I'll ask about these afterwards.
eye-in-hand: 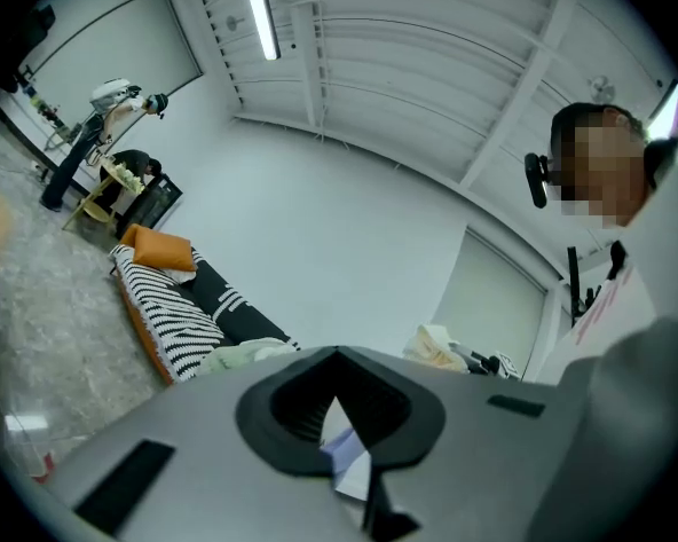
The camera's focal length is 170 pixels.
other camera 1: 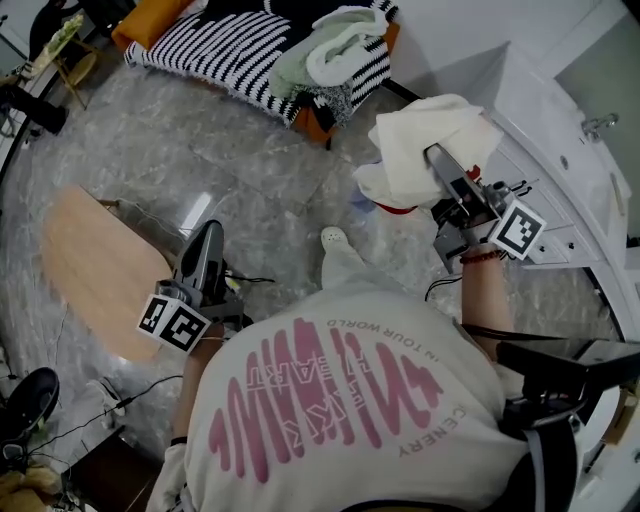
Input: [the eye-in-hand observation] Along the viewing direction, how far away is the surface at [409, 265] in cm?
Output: 108.1
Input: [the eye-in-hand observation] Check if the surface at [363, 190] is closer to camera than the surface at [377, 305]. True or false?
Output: False
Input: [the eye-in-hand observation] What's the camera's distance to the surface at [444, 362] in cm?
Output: 28.3
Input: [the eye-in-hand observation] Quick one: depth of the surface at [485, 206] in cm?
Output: 112.5
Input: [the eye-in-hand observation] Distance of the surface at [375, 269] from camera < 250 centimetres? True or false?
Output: True
